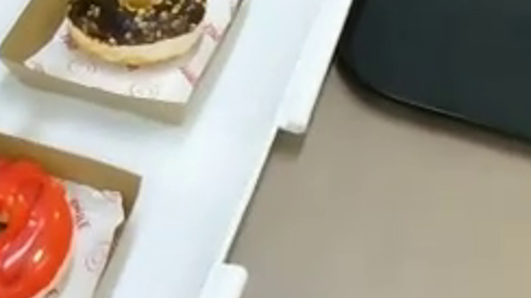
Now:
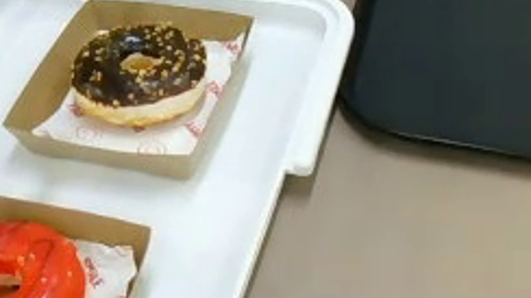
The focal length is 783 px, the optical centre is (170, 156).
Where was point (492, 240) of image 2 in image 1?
[477, 215]
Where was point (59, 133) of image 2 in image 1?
[52, 67]
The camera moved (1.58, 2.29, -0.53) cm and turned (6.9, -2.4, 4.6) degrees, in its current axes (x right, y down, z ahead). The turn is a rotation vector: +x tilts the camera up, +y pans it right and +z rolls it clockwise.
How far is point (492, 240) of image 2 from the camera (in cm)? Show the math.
Same point in image 1: (477, 215)
Lens distortion: too large to triangulate
Depth ≈ 43.3 cm
